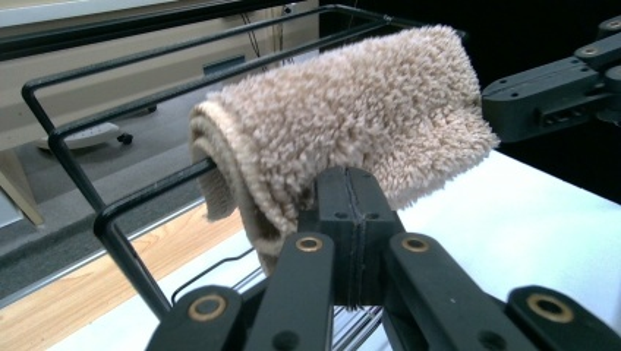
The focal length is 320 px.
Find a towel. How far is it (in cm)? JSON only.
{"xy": [352, 110], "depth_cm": 11.1}
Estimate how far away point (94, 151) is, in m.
1.558
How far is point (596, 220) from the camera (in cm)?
42.2
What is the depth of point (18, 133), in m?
1.041
